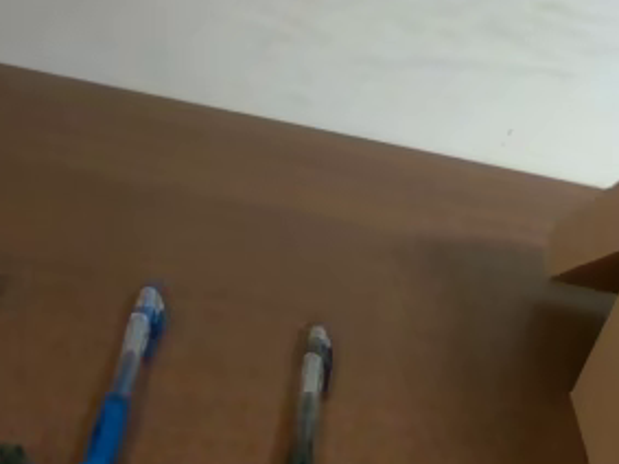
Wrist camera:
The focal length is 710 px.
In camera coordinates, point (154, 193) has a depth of 489 mm.
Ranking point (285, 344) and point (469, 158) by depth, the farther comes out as point (469, 158).
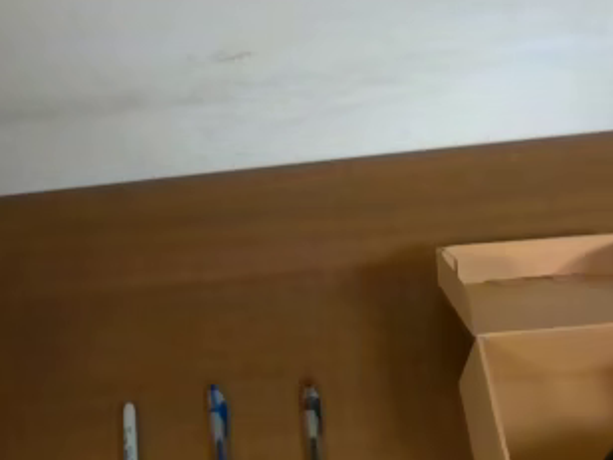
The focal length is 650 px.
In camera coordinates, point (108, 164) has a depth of 755 mm.
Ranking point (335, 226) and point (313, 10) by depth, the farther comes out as point (335, 226).
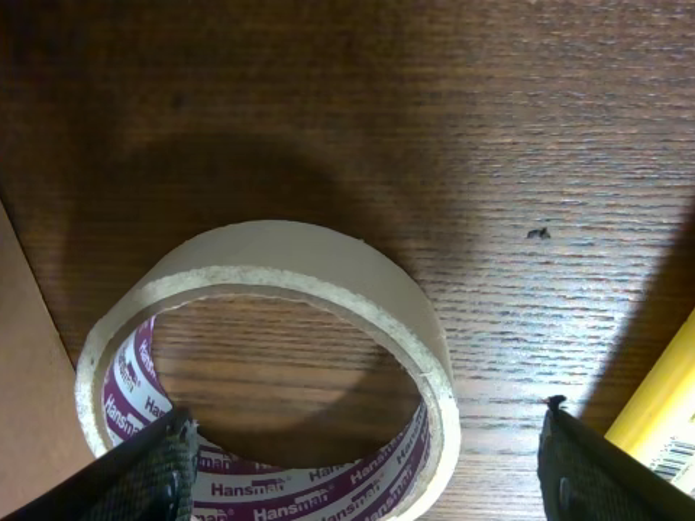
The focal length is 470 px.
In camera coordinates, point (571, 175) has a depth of 103 mm.
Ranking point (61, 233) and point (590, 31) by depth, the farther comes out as point (61, 233).
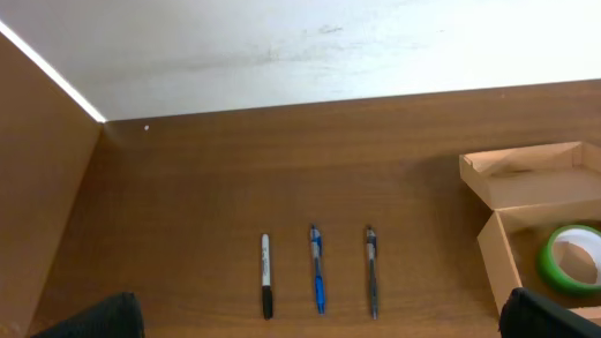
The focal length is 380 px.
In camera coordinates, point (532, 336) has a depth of 77 mm.
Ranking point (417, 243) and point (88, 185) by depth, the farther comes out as point (88, 185).
